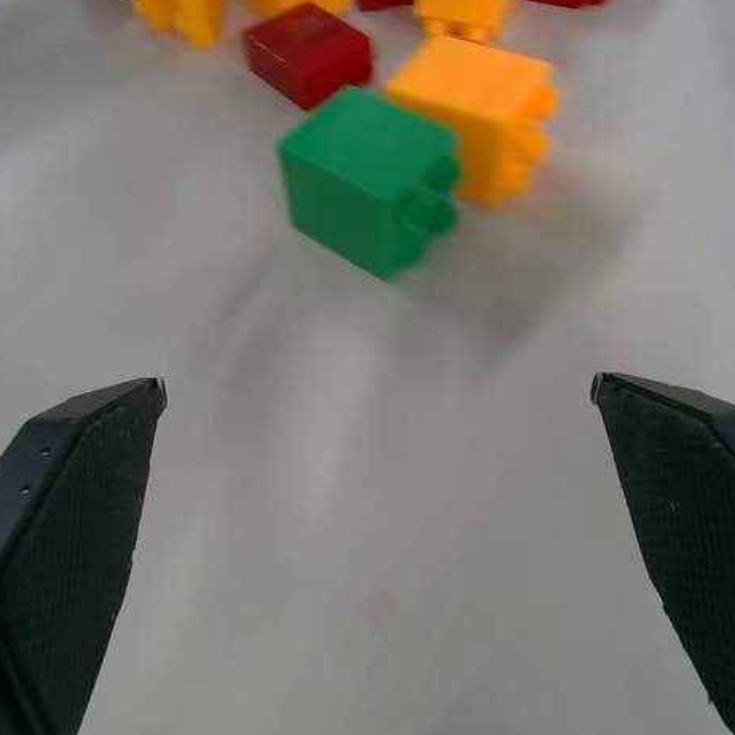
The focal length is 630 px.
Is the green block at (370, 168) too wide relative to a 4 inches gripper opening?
No

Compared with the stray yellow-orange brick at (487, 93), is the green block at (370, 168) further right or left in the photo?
Left

